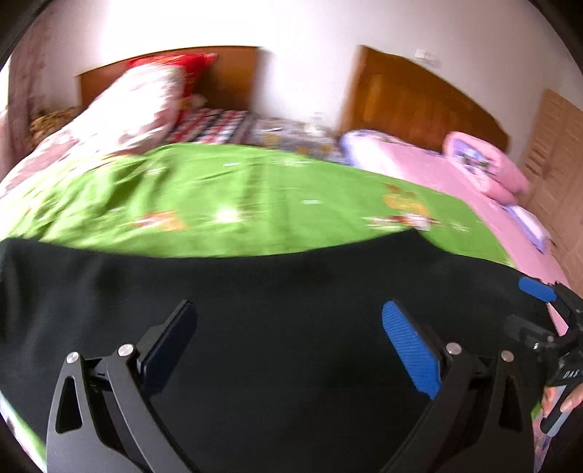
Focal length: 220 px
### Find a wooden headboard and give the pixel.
x=225, y=73

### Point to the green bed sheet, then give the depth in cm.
x=236, y=196, 29.8 centimetres

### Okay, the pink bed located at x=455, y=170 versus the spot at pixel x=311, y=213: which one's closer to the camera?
the spot at pixel x=311, y=213

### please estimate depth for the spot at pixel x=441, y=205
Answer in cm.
42.9 centimetres

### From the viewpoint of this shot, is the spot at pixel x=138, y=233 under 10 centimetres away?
no

